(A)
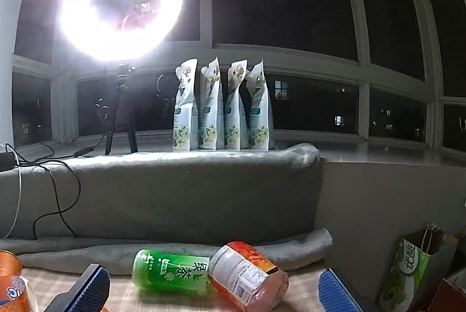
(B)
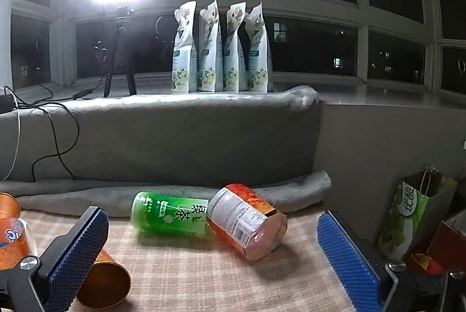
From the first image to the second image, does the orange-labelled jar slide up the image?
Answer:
yes
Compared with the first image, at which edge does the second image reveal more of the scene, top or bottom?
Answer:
bottom
